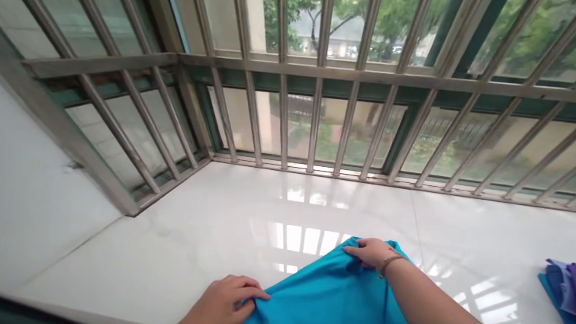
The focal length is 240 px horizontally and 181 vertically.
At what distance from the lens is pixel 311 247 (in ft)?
4.403

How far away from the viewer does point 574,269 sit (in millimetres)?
394

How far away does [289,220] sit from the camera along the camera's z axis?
47.33 inches

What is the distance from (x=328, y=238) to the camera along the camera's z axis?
47.49 inches

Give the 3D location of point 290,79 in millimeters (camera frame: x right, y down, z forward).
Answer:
(16, -302, 762)

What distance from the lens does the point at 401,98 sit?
26.99 inches

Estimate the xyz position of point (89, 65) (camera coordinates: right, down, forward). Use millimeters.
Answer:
(-353, -221, 530)

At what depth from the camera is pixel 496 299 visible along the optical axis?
129.6 centimetres

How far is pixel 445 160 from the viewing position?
3995mm

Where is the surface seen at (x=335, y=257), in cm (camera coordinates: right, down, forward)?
(11.0, 29.4, 50.0)

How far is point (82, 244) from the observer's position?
0.571 meters

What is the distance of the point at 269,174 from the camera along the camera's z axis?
0.965 meters

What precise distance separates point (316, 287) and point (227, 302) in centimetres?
17.9
